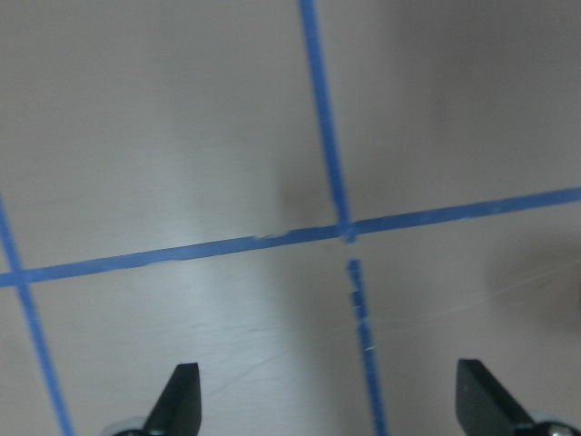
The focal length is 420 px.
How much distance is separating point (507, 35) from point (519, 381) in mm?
244

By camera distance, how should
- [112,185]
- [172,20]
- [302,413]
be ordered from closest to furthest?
[172,20] → [112,185] → [302,413]

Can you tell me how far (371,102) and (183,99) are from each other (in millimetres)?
124

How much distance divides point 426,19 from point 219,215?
0.610 feet

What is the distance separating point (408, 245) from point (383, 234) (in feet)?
0.062

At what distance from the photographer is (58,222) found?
295 millimetres

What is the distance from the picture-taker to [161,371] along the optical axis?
1.033 feet

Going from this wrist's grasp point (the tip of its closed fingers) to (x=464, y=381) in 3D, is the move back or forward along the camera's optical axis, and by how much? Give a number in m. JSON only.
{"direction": "back", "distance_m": 0.022}

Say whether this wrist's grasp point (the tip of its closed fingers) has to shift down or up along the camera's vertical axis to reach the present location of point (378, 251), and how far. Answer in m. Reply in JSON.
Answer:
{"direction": "up", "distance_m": 0.035}

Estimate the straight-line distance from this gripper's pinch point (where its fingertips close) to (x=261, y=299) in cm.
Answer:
14.7

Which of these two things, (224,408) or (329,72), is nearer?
(329,72)

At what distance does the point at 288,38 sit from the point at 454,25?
0.106 metres

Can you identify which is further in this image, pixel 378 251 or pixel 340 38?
pixel 378 251

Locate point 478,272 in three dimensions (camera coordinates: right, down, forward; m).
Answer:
(0.131, 0.037, 0.296)

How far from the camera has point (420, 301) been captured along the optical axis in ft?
0.988

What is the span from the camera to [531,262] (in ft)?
0.967

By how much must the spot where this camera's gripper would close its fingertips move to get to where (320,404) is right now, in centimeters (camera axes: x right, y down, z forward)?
(0.9, 8.2, 15.8)

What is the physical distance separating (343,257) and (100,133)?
186mm

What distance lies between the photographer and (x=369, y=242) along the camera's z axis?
0.294 metres

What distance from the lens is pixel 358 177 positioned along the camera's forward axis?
0.938 ft

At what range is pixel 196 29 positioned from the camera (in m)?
0.270

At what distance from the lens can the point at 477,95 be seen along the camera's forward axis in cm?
27.5

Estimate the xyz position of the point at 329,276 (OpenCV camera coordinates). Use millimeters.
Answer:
(26, 40, 299)

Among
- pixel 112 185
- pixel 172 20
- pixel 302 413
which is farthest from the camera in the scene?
pixel 302 413

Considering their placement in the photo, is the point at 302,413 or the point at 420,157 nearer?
the point at 420,157

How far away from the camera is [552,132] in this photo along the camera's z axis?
0.278 metres

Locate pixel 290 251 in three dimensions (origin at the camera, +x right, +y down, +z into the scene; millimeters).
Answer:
(-2, 22, 296)
